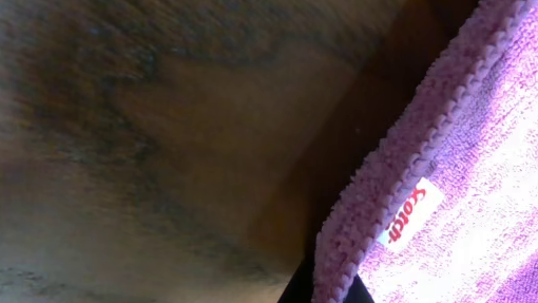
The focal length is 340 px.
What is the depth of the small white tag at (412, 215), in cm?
10.6
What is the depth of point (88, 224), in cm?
5.9
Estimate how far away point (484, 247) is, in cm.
13.7
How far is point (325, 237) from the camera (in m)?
0.083
